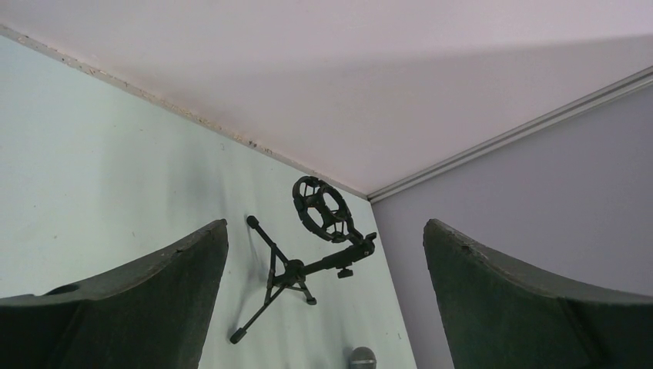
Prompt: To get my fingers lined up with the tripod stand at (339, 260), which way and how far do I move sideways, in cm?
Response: 1.6 centimetres to the right

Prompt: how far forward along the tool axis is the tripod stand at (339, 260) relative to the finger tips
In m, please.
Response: around 0.134 metres

